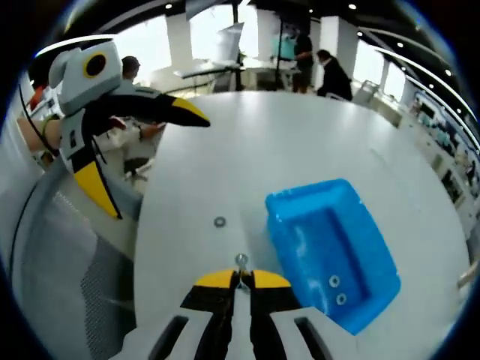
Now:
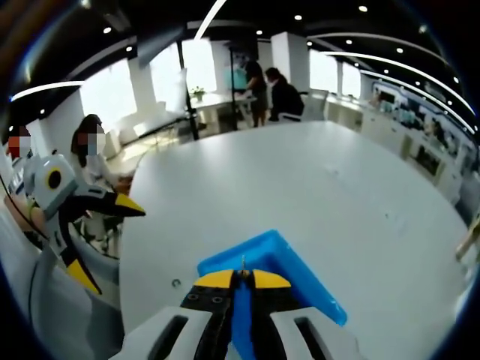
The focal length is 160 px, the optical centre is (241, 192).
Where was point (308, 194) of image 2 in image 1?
[360, 165]
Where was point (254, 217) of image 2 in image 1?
[312, 170]
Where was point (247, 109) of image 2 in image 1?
[288, 80]
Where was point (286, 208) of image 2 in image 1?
[342, 171]
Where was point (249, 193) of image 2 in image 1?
[305, 147]
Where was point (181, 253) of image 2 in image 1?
[229, 191]
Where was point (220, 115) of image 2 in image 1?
[260, 80]
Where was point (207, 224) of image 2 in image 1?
[261, 166]
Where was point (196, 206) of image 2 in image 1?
[248, 147]
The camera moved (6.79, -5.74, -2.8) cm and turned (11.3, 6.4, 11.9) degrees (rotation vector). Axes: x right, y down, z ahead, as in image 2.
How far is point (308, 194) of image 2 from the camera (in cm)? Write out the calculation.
In image 1: (360, 165)
Lens distortion: too large to triangulate
Depth by eye ≈ 35.7 cm
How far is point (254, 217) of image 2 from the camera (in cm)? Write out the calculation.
In image 1: (312, 170)
Lens distortion: too large to triangulate
Depth by eye ≈ 31.8 cm
